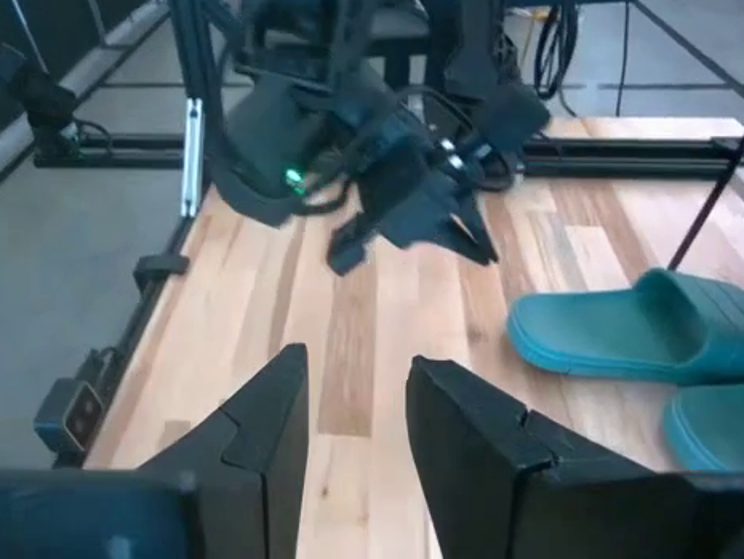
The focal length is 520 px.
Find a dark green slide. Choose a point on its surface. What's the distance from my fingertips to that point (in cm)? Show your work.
Where the fingertips would meet: at (357, 362), depth ~ 10.9 cm
Dark green slide: at (680, 332), depth ~ 44.9 cm
Forward = object depth - fingertip depth = 44.9 - 10.9 = 34.0 cm
Right of the fingertips ~ 31.6 cm
Down from the fingertips ~ 3.2 cm
Straight-line distance = sqrt(forward**2 + right**2 + down**2) = sqrt(34.0**2 + 31.6**2 + 3.2**2) = 46.5 cm
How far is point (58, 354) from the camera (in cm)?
165.8
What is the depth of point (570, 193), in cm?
66.8
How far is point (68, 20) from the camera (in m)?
3.169
